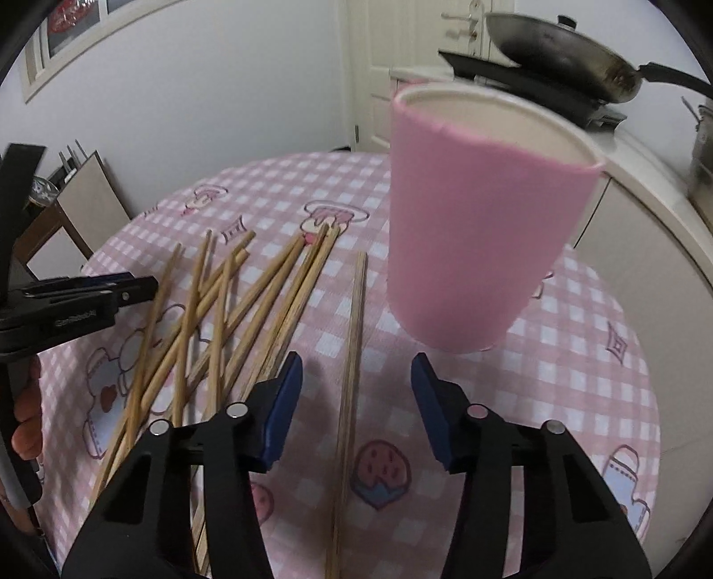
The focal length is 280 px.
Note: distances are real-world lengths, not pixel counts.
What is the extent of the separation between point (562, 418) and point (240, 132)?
61.84 inches

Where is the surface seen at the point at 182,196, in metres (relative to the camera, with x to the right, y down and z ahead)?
(-0.196, -0.108, 0.256)

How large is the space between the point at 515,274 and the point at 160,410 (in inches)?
7.30

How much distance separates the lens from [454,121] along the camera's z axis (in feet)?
0.339

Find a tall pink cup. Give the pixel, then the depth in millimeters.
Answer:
(481,232), 73 millimeters

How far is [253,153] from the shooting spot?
4.312 ft

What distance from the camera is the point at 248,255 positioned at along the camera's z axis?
186 mm

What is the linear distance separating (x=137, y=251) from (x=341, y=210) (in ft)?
0.662

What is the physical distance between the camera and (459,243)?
8.1cm

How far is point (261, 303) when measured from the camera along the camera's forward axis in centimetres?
15.7

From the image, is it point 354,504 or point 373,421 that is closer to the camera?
point 354,504

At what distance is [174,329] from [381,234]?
15.5 cm

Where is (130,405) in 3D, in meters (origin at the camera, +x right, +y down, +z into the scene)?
(-0.136, 0.069, 0.114)

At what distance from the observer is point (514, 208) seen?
62 millimetres

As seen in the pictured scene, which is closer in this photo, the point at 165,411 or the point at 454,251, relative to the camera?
the point at 454,251

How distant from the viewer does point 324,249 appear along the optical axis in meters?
0.180

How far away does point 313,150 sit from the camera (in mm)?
1496

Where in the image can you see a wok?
[556, 67]

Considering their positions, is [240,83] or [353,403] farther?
[240,83]
